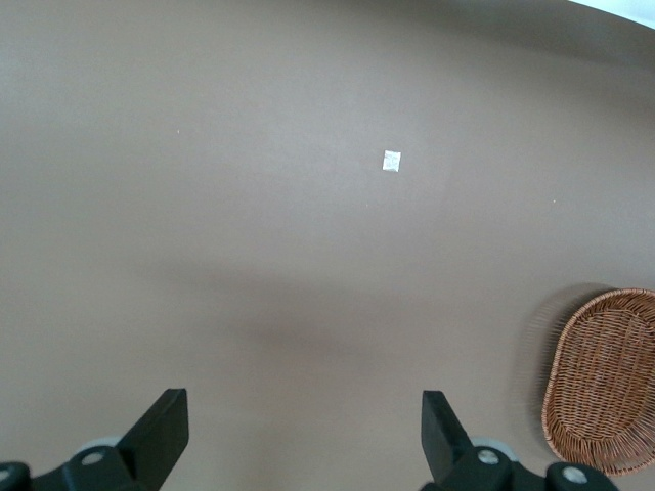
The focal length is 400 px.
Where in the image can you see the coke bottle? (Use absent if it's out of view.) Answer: absent
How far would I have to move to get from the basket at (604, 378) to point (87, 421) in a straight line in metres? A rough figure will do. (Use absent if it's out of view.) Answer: 0.83 m
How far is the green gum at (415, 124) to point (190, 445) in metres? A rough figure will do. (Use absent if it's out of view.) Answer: absent
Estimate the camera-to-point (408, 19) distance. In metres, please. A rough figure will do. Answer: 0.55 m
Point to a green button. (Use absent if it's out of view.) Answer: absent
